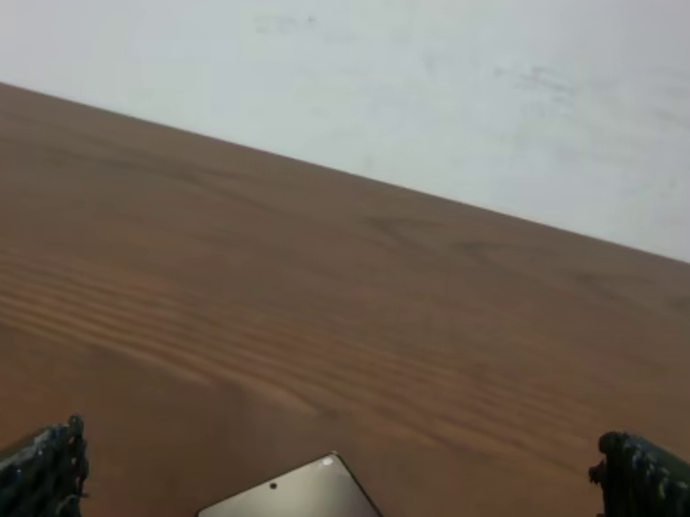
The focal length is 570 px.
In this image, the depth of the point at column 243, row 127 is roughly 0.605 metres.
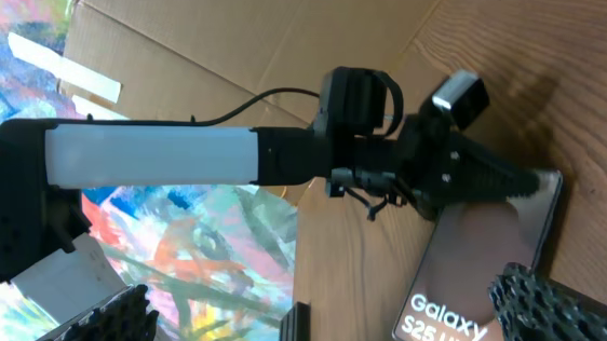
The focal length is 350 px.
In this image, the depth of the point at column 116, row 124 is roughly 0.302 metres.
